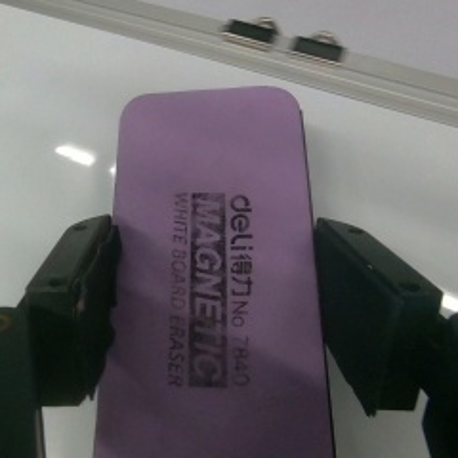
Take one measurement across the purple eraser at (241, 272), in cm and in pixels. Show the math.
Real span ≈ 4.1 cm
Edge pixels: (119, 272), (313, 272)
Span in pixels = 313 - 119 = 194 px
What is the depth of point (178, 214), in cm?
9.2
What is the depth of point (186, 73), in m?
0.15
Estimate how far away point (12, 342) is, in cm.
6.1
